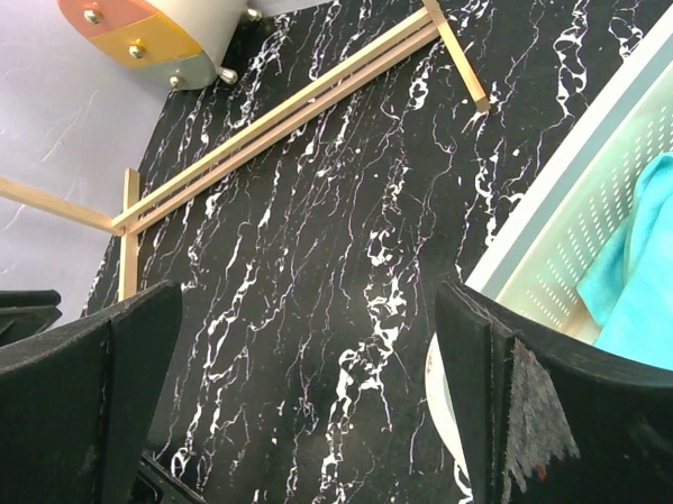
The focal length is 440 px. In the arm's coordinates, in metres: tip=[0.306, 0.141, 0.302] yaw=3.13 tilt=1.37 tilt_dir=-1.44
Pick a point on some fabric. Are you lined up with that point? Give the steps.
Fabric: pixel (635, 290)
Where the gripper would land if lowered straight down: (516, 379)
Error right in the picture ~ 0.097 m
Error up in the picture ~ 0.030 m
Picture right, in the arm's axes = (cos(yaw), sin(yaw)) = (cos(3.13), sin(3.13)) = (-1.000, 0.012)
Picture up, in the arm's axes = (-sin(yaw), cos(yaw)) = (-0.012, -1.000)
Move = error right * picture right + error up * picture up = 0.097 * (-1.000, 0.012) + 0.030 * (-0.012, -1.000) = (-0.097, -0.029) m
New position = tip + move = (0.306, 0.141) + (-0.097, -0.029) = (0.209, 0.112) m
Distance to move = sqrt((-0.097)**2 + (-0.029)**2) = 0.101 m
Lined up (within 0.02 m)? 0.101 >= 0.02, so no
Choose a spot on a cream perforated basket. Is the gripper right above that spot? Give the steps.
Cream perforated basket: pixel (576, 201)
Where the gripper would land if lowered straight down: (516, 379)
Error right in the picture ~ 0.081 m
Error up in the picture ~ 0.066 m
Picture right, in the arm's axes = (cos(yaw), sin(yaw)) = (cos(3.13), sin(3.13)) = (-1.000, 0.012)
Picture up, in the arm's axes = (-sin(yaw), cos(yaw)) = (-0.012, -1.000)
Move = error right * picture right + error up * picture up = 0.081 * (-1.000, 0.012) + 0.066 * (-0.012, -1.000) = (-0.082, -0.065) m
New position = tip + move = (0.306, 0.141) + (-0.082, -0.065) = (0.224, 0.076) m
Distance to move = sqrt((-0.082)**2 + (-0.065)**2) = 0.105 m
Lined up (within 0.02 m)? 0.105 >= 0.02, so no
